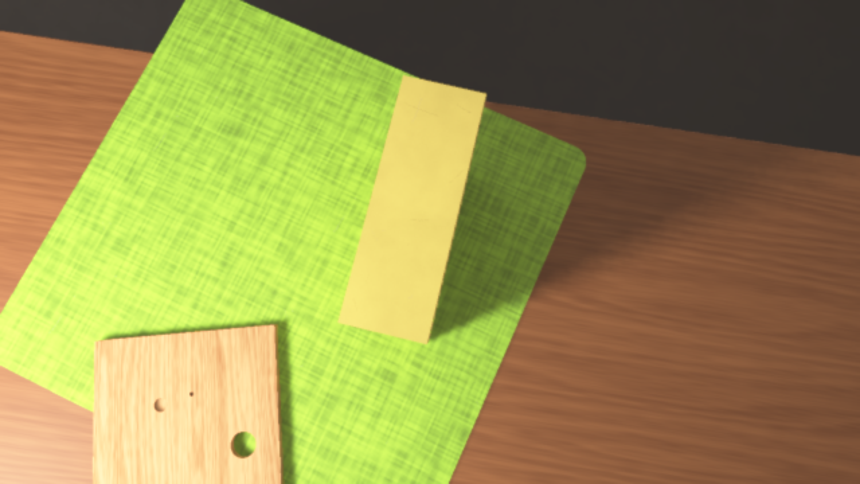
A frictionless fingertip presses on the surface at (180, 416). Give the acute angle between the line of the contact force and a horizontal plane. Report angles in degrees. 90°
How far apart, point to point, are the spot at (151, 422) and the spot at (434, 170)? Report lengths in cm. 37.6 cm
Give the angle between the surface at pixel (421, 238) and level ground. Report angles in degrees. 0°
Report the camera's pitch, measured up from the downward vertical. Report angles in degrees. 10°
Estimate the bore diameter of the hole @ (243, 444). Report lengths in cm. 2.5 cm
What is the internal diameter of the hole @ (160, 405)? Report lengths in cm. 1.3 cm
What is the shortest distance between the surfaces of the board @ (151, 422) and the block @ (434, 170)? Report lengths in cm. 8.9 cm
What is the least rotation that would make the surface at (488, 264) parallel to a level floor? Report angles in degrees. 0°
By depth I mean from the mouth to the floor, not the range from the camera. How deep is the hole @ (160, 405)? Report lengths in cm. 0.4 cm
